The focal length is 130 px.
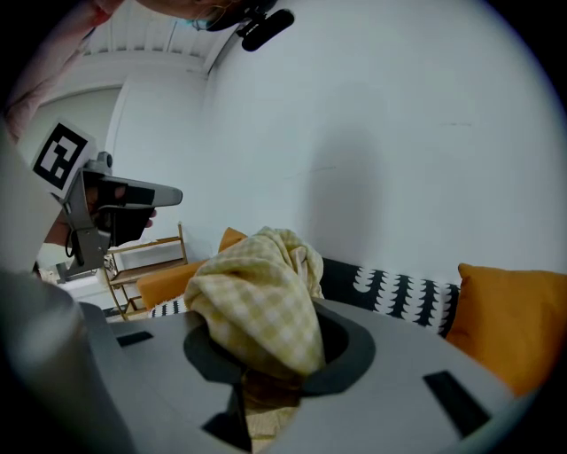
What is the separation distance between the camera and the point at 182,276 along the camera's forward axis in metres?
0.64

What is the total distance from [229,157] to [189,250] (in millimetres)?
870

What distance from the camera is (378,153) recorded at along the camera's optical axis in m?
0.25

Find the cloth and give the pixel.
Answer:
[258, 297]

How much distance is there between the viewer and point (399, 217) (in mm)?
248

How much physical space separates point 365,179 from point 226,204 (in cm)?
71.5

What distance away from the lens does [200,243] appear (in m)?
0.96

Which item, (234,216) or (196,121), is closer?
(234,216)

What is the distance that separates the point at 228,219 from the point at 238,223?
0.352 feet

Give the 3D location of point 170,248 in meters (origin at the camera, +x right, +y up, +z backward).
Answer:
(-1.045, -0.185, -1.006)

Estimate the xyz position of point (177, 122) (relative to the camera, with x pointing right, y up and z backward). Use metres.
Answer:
(-0.963, 0.956, -0.824)

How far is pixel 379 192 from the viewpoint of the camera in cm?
27.2

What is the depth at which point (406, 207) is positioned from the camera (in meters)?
0.23

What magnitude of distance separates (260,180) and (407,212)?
54.1 cm

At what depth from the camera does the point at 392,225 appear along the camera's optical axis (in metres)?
0.26

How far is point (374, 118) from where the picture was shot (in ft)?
0.76

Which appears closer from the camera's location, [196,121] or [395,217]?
[395,217]

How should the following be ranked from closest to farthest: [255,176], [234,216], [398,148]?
[398,148] → [255,176] → [234,216]
